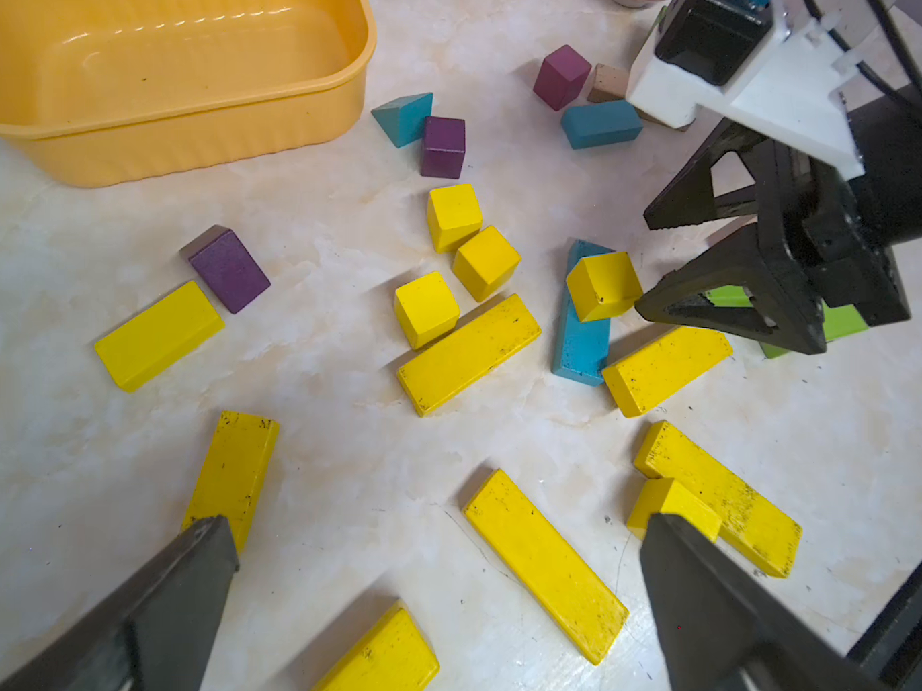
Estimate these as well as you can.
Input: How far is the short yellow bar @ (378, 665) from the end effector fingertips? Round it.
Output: Estimated at 15 centimeters.
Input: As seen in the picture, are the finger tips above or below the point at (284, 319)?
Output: The finger tips appear below the point at (284, 319) in the picture.
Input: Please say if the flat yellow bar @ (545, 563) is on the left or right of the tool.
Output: Right for the flat yellow bar @ (545, 563).
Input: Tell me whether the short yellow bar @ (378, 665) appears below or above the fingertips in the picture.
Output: In the picture, the short yellow bar @ (378, 665) is below the fingertips.
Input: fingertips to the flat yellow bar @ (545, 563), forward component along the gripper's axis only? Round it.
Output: 9 centimeters or so.
